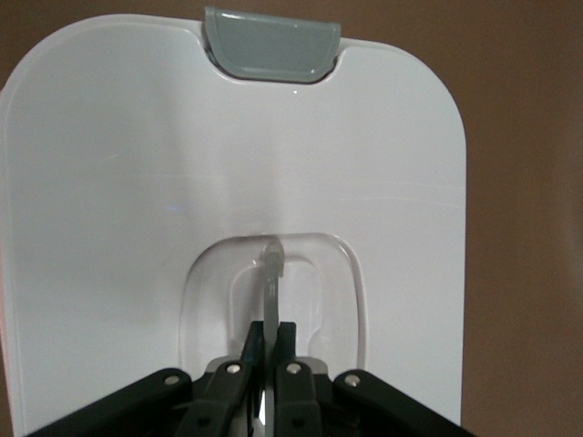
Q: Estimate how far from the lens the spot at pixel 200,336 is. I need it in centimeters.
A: 19.9 cm.
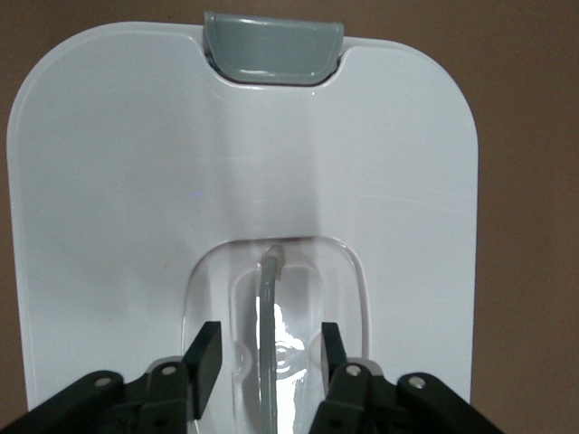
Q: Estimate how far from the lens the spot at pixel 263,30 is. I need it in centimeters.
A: 16.1 cm.
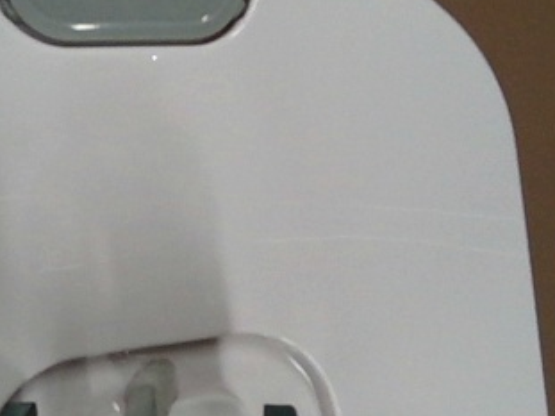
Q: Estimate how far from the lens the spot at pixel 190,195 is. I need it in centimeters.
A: 17.7 cm.
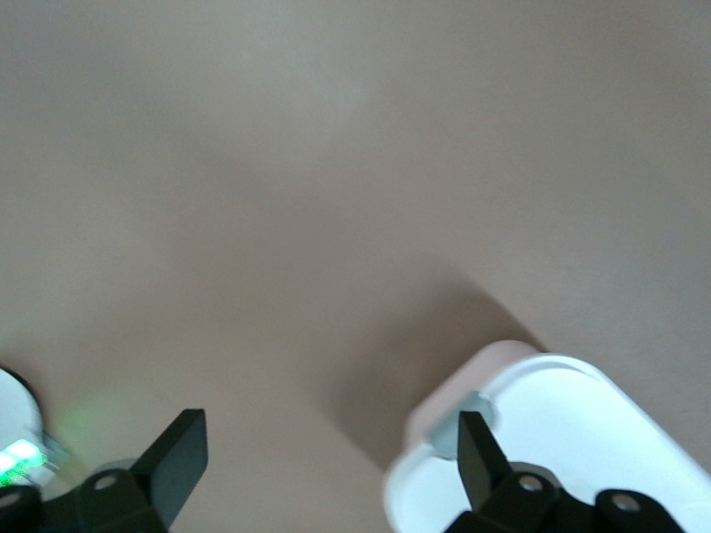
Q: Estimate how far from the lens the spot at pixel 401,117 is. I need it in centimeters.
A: 48.8 cm.
